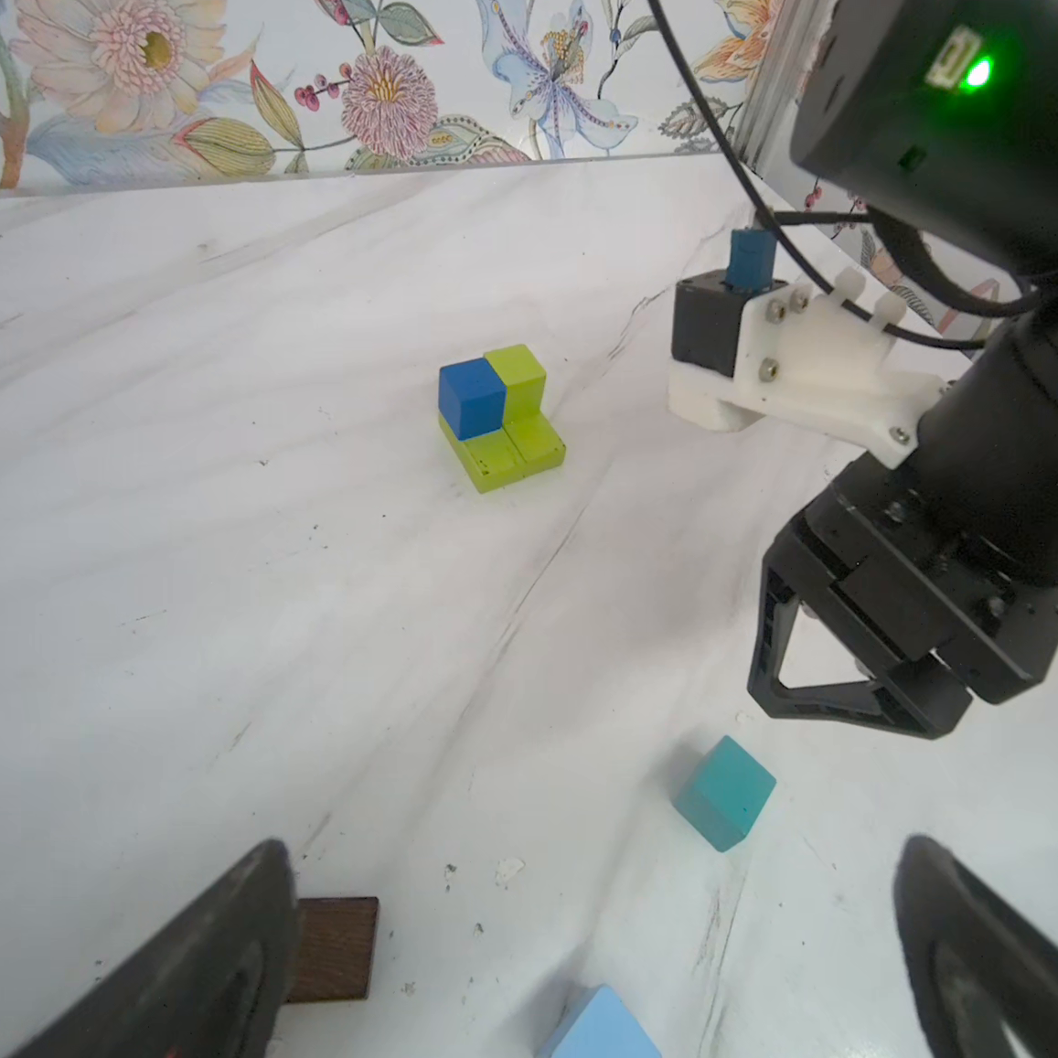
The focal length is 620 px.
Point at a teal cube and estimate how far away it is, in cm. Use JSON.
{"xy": [725, 794], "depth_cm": 27.0}
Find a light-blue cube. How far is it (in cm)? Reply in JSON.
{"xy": [597, 1052], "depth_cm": 20.9}
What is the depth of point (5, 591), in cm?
27.9
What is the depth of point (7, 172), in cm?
45.5
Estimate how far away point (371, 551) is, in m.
0.333
